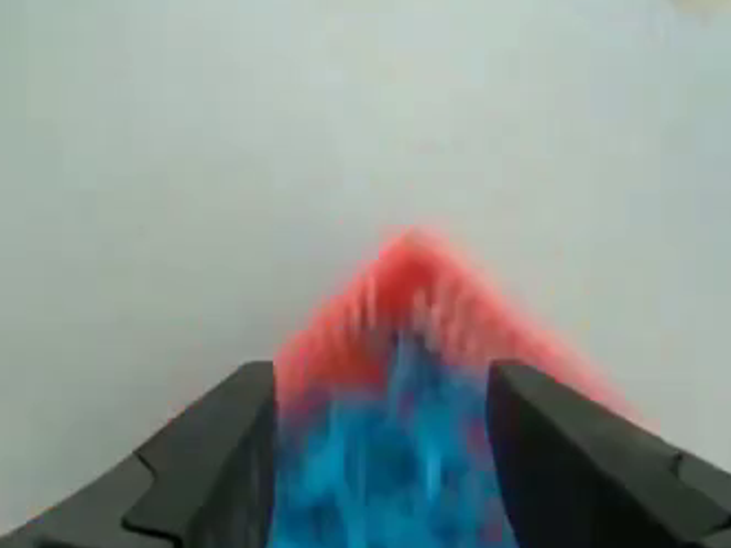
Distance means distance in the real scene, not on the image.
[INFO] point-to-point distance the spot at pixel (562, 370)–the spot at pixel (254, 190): 4.7 in
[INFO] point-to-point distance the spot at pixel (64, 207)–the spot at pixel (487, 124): 5.8 in
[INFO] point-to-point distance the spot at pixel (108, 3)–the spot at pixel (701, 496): 9.5 in
